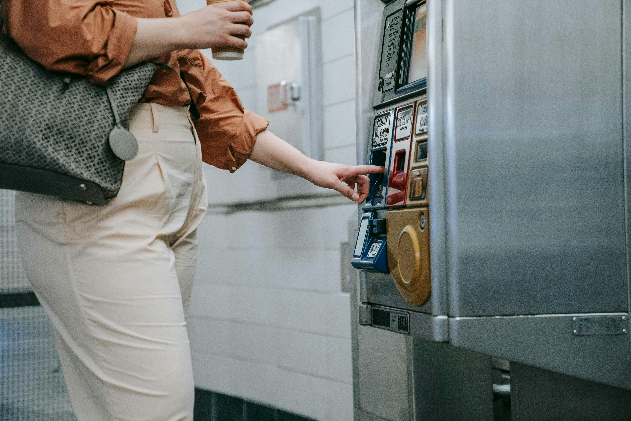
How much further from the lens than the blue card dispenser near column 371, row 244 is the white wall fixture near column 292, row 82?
about 1.09 m

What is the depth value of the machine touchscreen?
about 2.13 m

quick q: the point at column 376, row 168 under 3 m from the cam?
yes

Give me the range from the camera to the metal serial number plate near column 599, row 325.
about 1.99 m

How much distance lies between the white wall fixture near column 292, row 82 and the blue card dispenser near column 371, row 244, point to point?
about 1.23 m

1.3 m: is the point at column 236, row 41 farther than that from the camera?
yes

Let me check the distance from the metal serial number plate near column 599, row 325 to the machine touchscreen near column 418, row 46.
about 0.72 m

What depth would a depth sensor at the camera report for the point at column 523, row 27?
about 1.97 m

